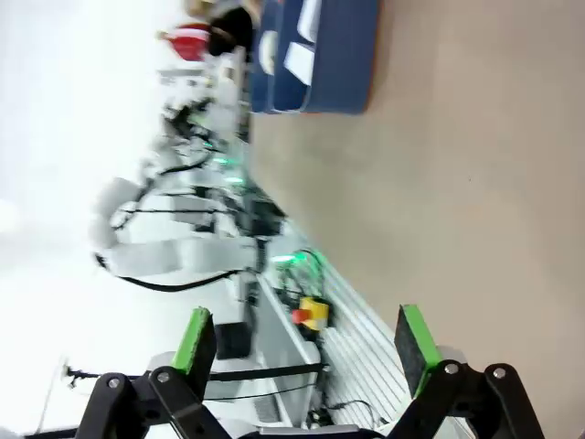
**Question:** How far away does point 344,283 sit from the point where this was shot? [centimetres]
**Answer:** Point 344,283 sits about 83.7 centimetres away.

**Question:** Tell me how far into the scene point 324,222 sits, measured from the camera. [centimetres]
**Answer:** Roughly 59.9 centimetres.

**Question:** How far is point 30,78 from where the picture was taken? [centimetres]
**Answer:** It's 327.2 centimetres away.

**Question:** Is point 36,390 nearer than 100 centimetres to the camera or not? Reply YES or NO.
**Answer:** NO

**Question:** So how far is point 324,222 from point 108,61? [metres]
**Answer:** Close to 4.737 metres.

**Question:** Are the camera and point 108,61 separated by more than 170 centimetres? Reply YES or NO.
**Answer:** YES

